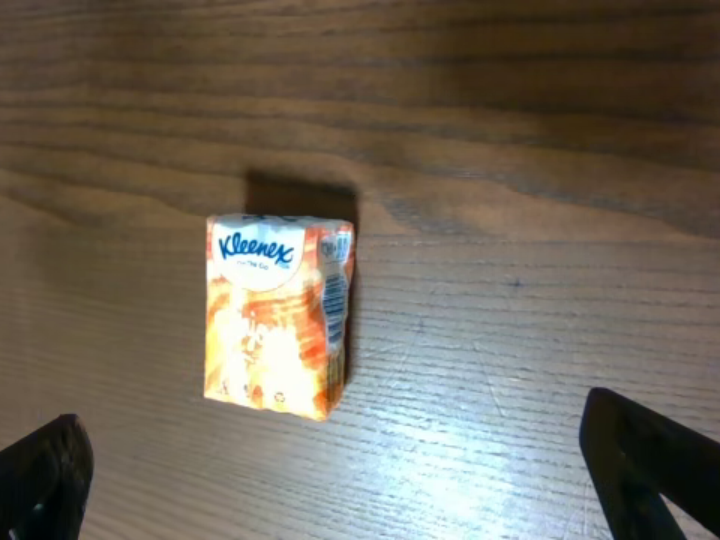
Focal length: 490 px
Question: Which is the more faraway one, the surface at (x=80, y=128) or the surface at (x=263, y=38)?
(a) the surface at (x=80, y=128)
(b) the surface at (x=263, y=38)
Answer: a

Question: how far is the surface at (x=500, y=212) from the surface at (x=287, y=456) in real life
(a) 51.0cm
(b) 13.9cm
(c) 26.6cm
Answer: b

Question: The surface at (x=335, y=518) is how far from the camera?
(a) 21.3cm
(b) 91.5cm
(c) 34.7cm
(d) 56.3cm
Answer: a

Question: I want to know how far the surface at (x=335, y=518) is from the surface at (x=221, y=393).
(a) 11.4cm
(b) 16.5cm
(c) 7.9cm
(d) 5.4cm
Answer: c

